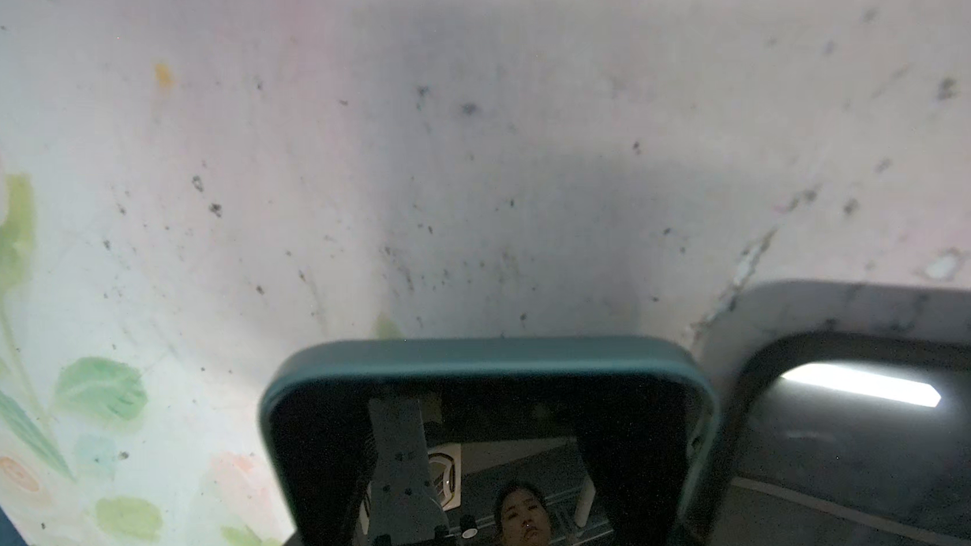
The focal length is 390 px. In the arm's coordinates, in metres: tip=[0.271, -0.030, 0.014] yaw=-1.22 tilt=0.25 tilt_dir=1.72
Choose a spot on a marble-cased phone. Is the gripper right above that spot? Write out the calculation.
Marble-cased phone: pixel (876, 455)
Going straight down, the gripper lands at: (484, 510)
Offset right in the picture ≈ 0.068 m
Offset up in the picture ≈ 0.036 m
Picture right, in the arm's axes = (cos(yaw), sin(yaw)) = (cos(-1.22), sin(-1.22)) = (0.344, -0.939)
Picture up, in the arm's axes = (-sin(yaw), cos(yaw)) = (0.939, 0.344)
Move = offset right × picture right + offset up × picture up = 0.068 × (0.344, -0.939) + 0.036 × (0.939, 0.344) = (0.057, -0.051) m
Goal = tip + move = (0.271, -0.030) + (0.057, -0.051) = (0.328, -0.081) m
Distance to move = √(0.057² + (-0.051)²) = 0.076 m
Lined up (within 0.02 m)? 0.076 ≥ 0.02, so no
